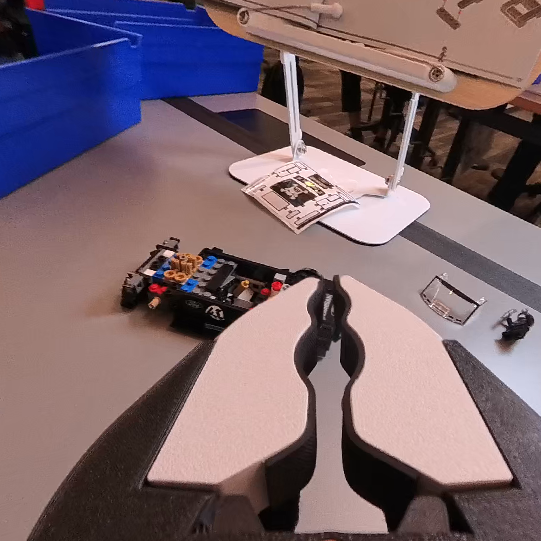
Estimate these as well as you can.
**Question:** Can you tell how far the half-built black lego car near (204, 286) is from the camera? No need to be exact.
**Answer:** 28cm.

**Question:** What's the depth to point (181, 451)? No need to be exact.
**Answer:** 7cm.

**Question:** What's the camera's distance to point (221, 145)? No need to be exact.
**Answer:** 55cm.

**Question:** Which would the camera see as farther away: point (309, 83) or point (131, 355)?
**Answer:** Point (309, 83).

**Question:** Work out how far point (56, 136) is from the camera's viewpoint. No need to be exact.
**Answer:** 44cm.

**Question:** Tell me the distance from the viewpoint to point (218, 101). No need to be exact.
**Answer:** 71cm.

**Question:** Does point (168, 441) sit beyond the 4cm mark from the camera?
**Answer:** Yes.

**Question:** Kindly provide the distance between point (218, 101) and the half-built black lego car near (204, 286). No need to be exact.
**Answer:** 53cm.

